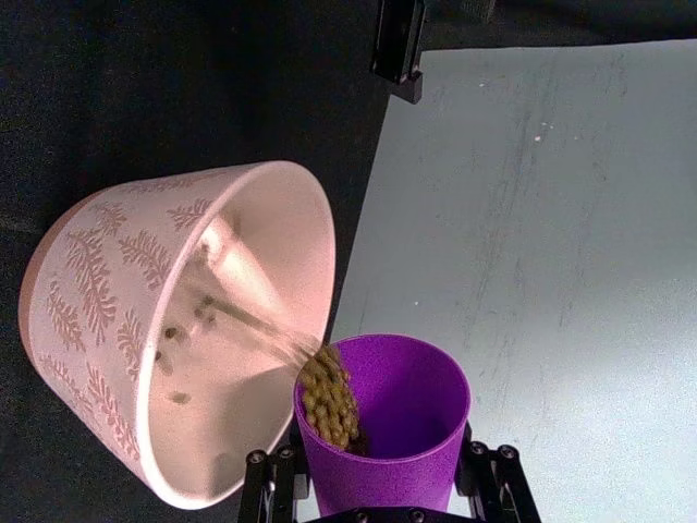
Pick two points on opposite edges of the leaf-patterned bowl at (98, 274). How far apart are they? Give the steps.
Actual span ≈ 12.1 cm
Opposite edges: (84, 422), (315, 178)
Span in pixels = √((315 - 84)² + (422 - 178)²) = 336 px
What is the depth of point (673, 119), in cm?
67.4
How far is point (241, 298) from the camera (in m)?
0.24
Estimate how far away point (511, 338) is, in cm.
70.5
